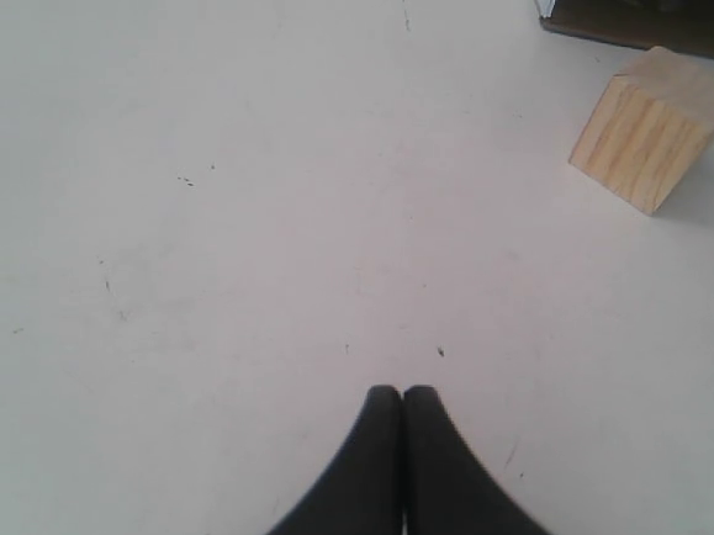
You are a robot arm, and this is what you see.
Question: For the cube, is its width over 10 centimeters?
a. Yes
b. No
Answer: b

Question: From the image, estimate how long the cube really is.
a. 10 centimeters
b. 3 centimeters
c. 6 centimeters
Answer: a

